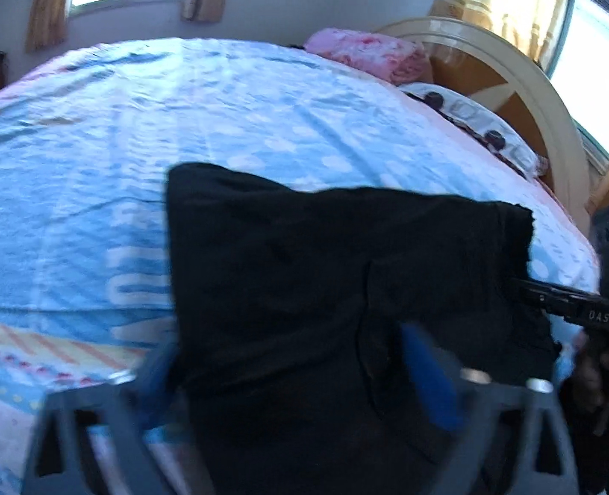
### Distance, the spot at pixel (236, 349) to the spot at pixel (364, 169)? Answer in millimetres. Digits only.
218

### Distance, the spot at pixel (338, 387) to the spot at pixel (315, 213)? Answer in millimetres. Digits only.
72

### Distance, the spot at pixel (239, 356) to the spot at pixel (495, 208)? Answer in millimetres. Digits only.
186

